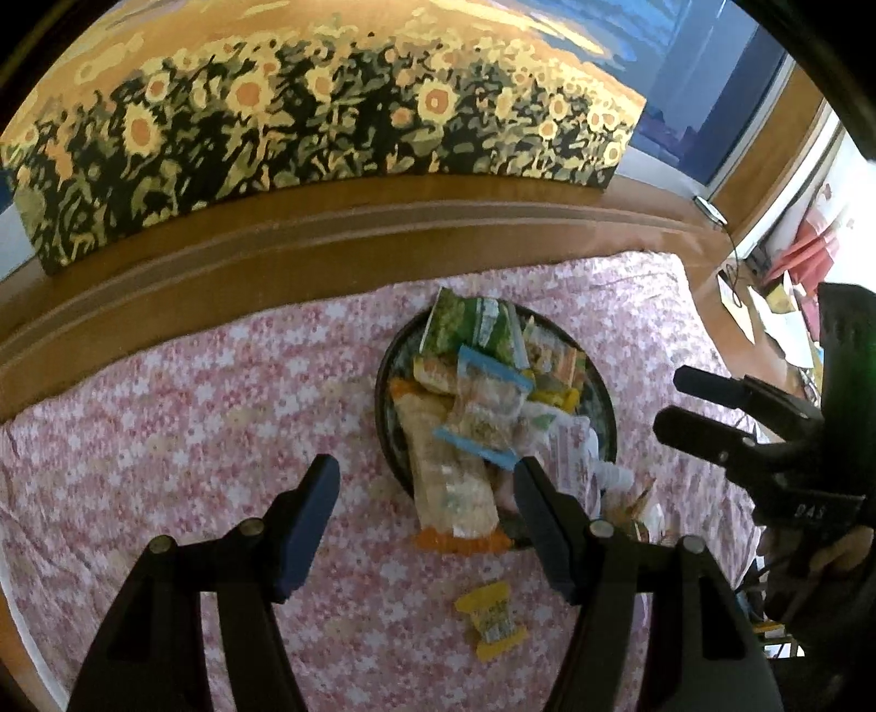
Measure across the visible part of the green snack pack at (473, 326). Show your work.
Actual size ≈ 6.1 cm
Endpoints: (428, 320), (521, 334)
Size in the image = √((521 - 428)² + (334 - 320)²) = 94 px
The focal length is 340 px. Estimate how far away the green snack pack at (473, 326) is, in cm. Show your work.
Depth = focal length · actual size / size in the image = 340 · 6.1 / 94 = 22.1 cm
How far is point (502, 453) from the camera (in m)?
0.17
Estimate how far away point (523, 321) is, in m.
0.24
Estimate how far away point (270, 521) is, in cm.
7.6
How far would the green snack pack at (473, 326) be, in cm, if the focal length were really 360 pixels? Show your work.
Depth = focal length · actual size / size in the image = 360 · 6.1 / 94 = 23.4 cm
